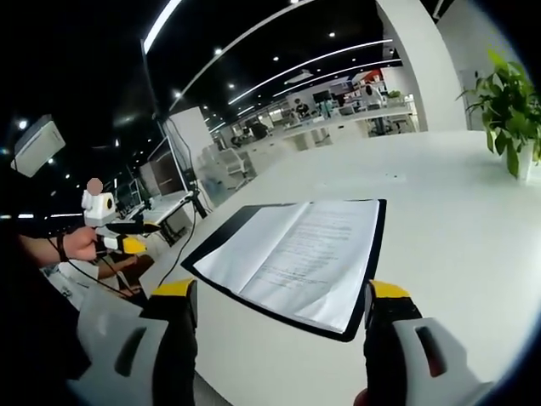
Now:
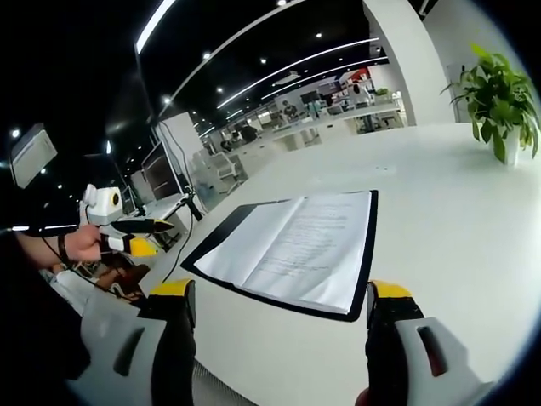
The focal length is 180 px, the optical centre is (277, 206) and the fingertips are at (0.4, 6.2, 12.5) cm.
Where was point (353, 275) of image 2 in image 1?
[352, 293]
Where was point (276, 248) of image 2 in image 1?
[276, 256]
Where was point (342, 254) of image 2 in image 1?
[343, 268]
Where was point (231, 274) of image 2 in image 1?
[229, 280]
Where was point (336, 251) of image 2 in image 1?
[337, 265]
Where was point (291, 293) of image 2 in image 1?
[287, 306]
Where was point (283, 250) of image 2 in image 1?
[283, 259]
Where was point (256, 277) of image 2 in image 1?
[253, 286]
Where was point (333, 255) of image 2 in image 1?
[334, 269]
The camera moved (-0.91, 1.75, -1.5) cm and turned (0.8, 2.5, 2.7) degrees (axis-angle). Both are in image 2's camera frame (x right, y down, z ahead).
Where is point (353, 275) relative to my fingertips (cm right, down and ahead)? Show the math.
Same point in image 1: (352, 293)
Lens distortion: too large to triangulate
Depth: about 22.4 cm
Right of the camera: about 10.7 cm
Down from the camera: about 9.7 cm
From the fingertips = (right, down, depth) - fingertips = (10.7, 9.7, 22.4) - (0.4, 6.2, 12.5) = (10.3, 3.5, 9.9) cm
Is that point where the fingertips would close? no
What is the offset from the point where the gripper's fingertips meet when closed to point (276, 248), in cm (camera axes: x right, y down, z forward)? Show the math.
Same point in image 1: (276, 256)
Lens distortion: small
With the camera's turn undone = (276, 256) rotated by (-0.8, -2.5, -2.7) degrees = (271, 259)
Disparity in y = 259 - 248 = 11 px
Pixels from centre = 259 - 206 = 53 px
Depth = (focal length * move down - pixels from centre * move ahead) / disparity = (180 * 1.75 - 53 * (-1.5)) / 11 = (315 - (-79.5)) / 11 = 394.5 / 11 = 35.9 cm
Right of the camera = (x - centre x) * depth / focal length = (276 - 277) * 35.9 / 180 = -0.2 cm
Down from the camera = (y - centre y) * depth / focal length = (248 - 206) * 35.9 / 180 = 8.4 cm
From the fingertips = (right, down, depth) - fingertips = (-0.2, 8.4, 35.9) - (0.4, 6.2, 12.5) = (-0.6, 2.2, 23.4) cm
Is that point where the fingertips would close? no
